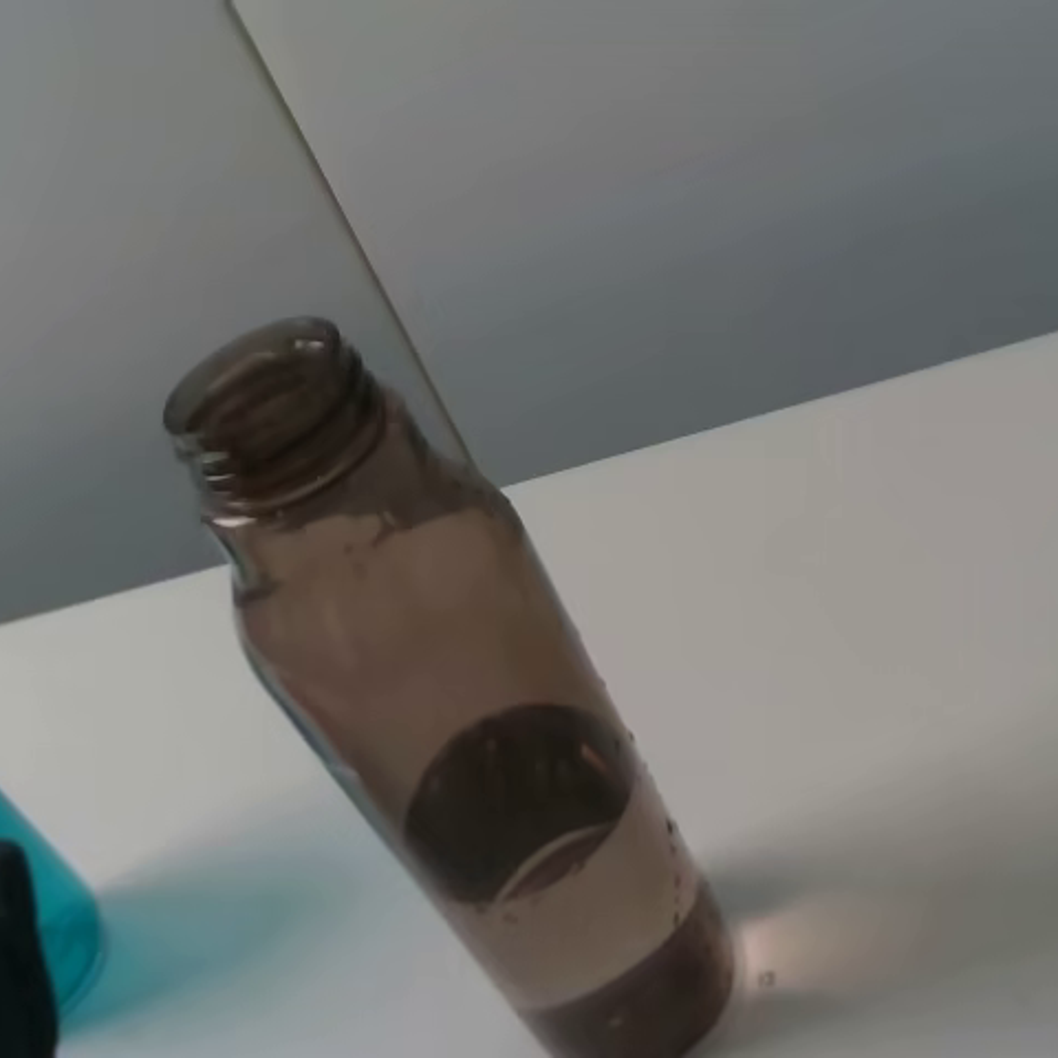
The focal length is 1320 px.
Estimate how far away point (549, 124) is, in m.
0.625
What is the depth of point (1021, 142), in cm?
61.1
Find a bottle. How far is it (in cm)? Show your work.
Pixel: (397, 611)
Edge pixels: (326, 764), (576, 636)
Size in pixels = √((576 − 326)² + (764 − 636)²) = 281 px
Physical size ≈ 6.0 cm
Depth = focal length × physical size ÷ size in pixels = 1320 × 6.0 ÷ 281 = 28.2 cm
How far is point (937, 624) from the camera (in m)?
0.420
